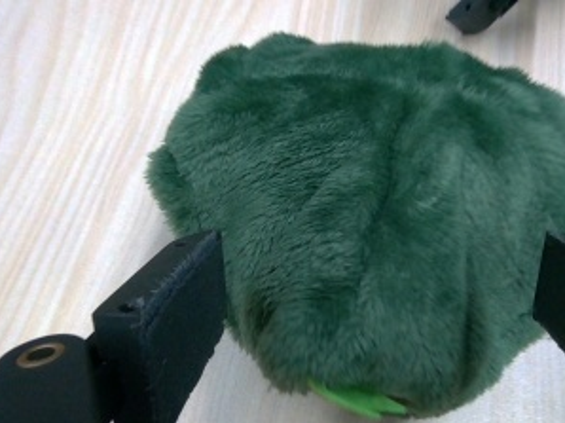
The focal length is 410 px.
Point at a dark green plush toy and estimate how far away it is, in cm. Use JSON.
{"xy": [382, 165], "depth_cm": 11.1}
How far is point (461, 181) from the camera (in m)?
0.110
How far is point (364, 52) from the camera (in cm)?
13.3
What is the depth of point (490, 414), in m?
0.158
